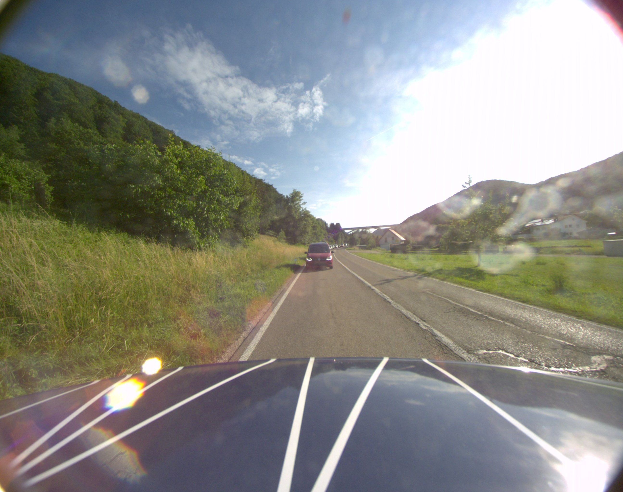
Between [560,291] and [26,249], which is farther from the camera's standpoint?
[560,291]

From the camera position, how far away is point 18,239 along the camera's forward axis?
519cm

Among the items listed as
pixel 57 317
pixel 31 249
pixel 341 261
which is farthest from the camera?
pixel 341 261

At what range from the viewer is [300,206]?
4978 cm

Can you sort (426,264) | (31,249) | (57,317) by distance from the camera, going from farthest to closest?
(426,264) → (31,249) → (57,317)

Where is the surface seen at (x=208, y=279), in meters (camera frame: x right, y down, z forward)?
(-3.47, 1.02, 7.30)

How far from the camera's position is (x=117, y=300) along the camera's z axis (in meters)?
4.25

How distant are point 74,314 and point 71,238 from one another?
447 cm

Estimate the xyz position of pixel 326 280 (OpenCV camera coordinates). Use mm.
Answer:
(670, 1535, 10497)

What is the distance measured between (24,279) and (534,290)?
14416 millimetres

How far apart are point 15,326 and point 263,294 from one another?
4923 millimetres

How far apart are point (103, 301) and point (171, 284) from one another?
1774 mm

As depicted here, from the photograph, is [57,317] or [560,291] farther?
[560,291]

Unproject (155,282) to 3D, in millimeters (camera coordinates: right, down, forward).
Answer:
(-3827, 832, 5310)

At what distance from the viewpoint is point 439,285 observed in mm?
8163

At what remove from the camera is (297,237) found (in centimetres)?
4959

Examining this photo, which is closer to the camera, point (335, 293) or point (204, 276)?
point (204, 276)

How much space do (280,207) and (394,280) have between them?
145 feet

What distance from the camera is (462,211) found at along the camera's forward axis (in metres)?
18.0

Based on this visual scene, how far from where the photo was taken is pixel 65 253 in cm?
555

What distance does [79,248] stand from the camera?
6235 mm

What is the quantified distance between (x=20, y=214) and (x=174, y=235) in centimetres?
462

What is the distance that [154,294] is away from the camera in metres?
4.97
